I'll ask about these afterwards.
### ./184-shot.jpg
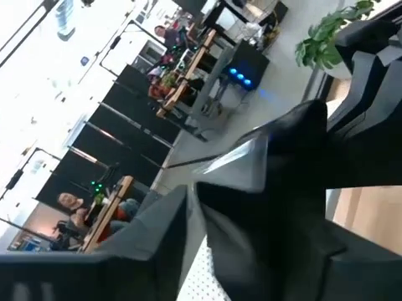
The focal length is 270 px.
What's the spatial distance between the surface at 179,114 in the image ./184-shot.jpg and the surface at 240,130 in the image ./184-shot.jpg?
Roughly 3.4 feet.

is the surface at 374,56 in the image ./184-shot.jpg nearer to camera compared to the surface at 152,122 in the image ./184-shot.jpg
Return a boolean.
True

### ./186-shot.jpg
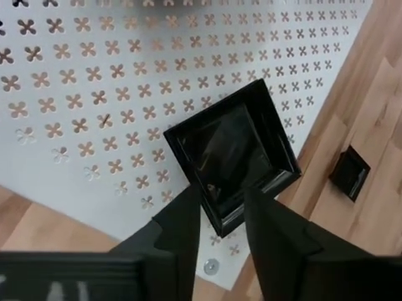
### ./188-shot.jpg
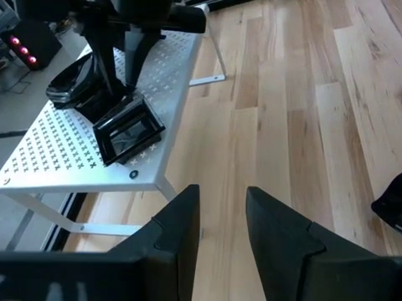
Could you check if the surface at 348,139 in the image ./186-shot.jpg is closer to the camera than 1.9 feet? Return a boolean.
True

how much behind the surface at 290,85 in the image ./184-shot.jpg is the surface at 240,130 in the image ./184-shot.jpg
That's about 1.6 feet.

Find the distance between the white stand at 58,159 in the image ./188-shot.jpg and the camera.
The camera is 1.0 feet from the white stand at 58,159 in the image ./188-shot.jpg.

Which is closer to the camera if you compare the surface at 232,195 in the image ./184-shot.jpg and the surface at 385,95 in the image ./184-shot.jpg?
The surface at 232,195 in the image ./184-shot.jpg sits closer.

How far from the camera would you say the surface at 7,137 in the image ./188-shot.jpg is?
It's 8.2 feet away.

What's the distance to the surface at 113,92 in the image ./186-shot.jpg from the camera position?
It's about 0.4 feet away.

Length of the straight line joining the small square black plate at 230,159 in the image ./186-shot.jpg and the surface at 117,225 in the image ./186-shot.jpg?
About 0.2 feet, straight-line.

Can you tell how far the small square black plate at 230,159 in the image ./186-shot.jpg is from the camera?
I'd estimate 0.5 feet.

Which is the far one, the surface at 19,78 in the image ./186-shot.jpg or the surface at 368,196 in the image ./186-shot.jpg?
The surface at 368,196 in the image ./186-shot.jpg is the farther one.

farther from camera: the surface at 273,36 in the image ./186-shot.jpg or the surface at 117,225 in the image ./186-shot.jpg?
The surface at 273,36 in the image ./186-shot.jpg is the farther one.

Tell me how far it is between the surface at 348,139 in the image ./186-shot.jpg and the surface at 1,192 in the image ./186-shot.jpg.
Just about 1.4 feet.

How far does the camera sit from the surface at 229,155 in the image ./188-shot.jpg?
That's 1.3 feet.

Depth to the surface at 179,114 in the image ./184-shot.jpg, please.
Maybe 12.8 feet.

